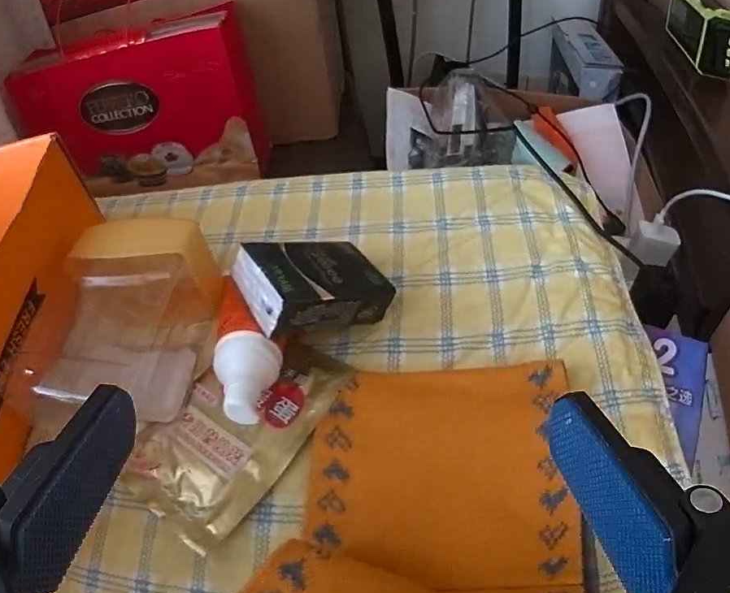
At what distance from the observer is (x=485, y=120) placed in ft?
1.96

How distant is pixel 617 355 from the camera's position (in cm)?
25.5

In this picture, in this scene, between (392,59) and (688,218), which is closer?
(688,218)

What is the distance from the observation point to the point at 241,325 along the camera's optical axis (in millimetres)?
246

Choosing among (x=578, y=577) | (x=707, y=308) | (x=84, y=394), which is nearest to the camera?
(x=578, y=577)

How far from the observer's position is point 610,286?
0.944 ft

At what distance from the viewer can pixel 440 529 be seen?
0.664 ft

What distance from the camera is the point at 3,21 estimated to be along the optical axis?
473 millimetres

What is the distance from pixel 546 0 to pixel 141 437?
983 millimetres

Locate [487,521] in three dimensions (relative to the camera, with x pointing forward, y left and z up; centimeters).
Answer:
(20.1, -5.4, -10.0)

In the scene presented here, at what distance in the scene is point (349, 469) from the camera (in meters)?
0.23

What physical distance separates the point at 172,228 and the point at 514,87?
0.81 metres

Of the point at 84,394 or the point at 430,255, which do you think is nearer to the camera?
the point at 84,394

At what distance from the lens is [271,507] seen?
8.86 inches

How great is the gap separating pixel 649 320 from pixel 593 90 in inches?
18.11

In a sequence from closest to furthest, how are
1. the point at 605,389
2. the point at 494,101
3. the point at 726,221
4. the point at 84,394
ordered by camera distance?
1. the point at 84,394
2. the point at 605,389
3. the point at 726,221
4. the point at 494,101

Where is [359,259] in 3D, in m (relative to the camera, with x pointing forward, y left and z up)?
(0.283, 0.003, 0.021)

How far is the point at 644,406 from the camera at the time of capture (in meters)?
0.23

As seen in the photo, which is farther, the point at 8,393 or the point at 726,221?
the point at 726,221

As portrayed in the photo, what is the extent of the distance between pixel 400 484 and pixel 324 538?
42mm

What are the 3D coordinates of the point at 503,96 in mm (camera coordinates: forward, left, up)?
(629, -193, 270)

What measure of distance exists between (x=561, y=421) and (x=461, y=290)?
198 mm

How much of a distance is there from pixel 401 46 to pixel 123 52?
53.4 cm
